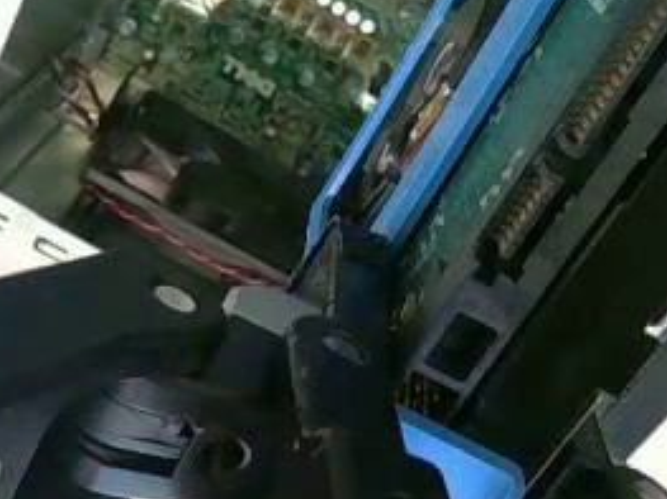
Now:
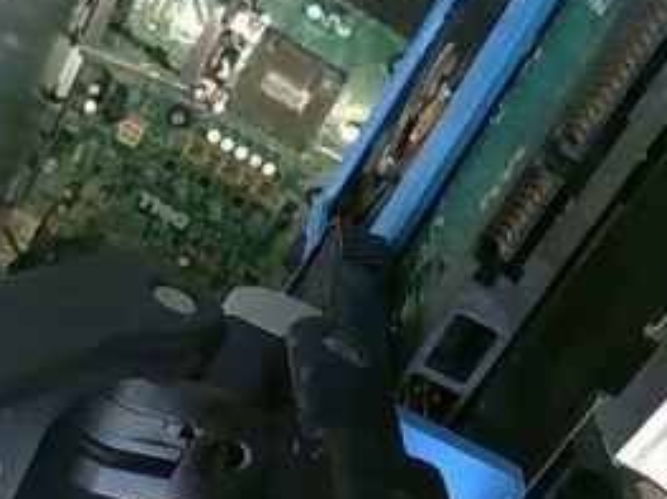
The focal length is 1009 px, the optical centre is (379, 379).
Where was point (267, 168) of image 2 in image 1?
[365, 26]
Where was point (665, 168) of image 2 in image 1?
moved
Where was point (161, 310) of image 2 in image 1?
on the gripper
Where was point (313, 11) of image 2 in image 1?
out of view
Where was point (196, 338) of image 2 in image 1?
on the gripper
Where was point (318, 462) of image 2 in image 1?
on the gripper
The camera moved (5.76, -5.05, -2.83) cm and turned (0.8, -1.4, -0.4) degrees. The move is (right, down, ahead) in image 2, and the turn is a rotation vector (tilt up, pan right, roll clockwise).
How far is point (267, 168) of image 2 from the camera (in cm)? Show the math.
Match in image 1: (365, 26)
Lens distortion: small
Corrected for the turn = (365, 26) rotated by (-0.8, 1.4, 0.4) degrees = (392, 42)
Disparity in y = 42 - 168 = -126 px
Pixels from centre = 42 - 379 = -337 px
Depth = (focal length * move down - pixels from centre * move ahead) / disparity = (1009 * (-5.05) - (-337) * (-2.83)) / (-126) = (-5095.45 - 953.71) / (-126) = -6049.16 / (-126) = 48.0 cm
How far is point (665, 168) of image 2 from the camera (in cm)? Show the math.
Match in image 1: it moved, so can't triangulate
Depth ~ 12.2 cm
